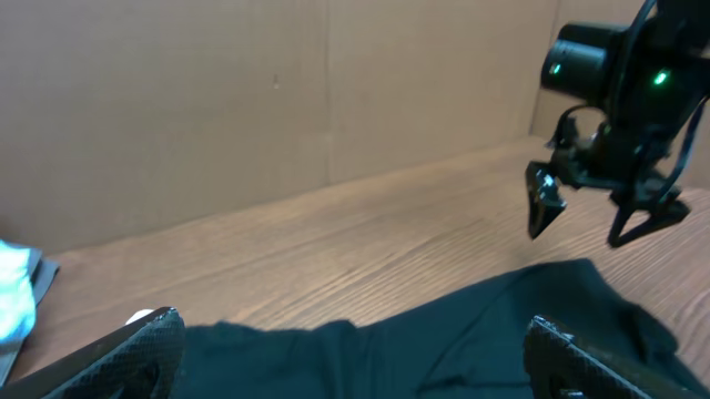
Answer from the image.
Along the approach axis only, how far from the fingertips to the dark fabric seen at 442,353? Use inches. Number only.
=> 8.3
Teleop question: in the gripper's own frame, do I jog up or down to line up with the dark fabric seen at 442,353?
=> down
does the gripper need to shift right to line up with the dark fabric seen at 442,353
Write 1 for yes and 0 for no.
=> 1
